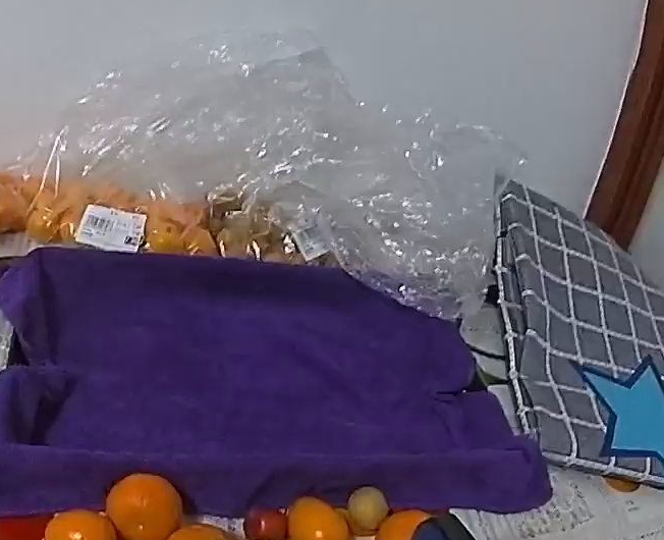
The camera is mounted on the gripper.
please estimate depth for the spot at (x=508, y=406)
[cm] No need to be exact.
Depth: 50 cm.
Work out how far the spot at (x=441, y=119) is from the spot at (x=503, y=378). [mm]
It comes to 314 mm.
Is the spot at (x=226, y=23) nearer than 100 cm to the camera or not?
Yes
